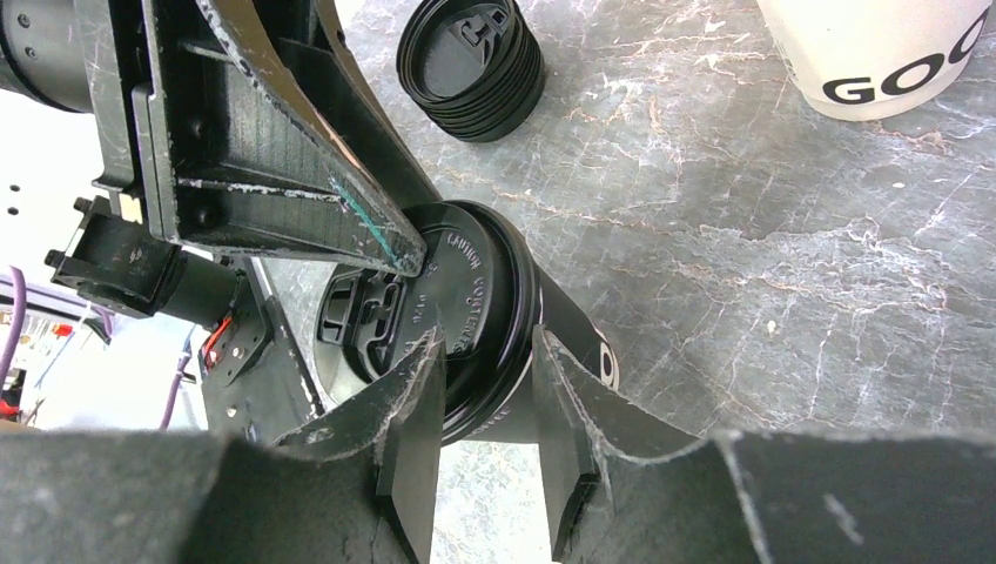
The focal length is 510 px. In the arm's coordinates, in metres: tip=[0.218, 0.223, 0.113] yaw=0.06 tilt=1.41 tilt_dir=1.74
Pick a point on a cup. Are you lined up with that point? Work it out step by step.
Cup: at (876, 53)
Where the gripper would land if it went straight down: (490, 340)
Error right in the picture ≈ 0.124 m
Error up in the picture ≈ 0.103 m
Picture right, in the arm's axes = (cos(yaw), sin(yaw)) = (cos(0.06), sin(0.06)) = (0.998, 0.060)
Picture up, in the arm's axes = (-sin(yaw), cos(yaw)) = (-0.060, 0.998)
Move = error right × picture right + error up × picture up = 0.124 × (0.998, 0.060) + 0.103 × (-0.060, 0.998) = (0.118, 0.110) m
Goal = tip + move = (0.218, 0.223) + (0.118, 0.110) = (0.336, 0.333) m
Distance to move = √(0.118² + 0.110²) = 0.161 m
Lined up (within 0.02 m)? 0.161 ≥ 0.02, so no
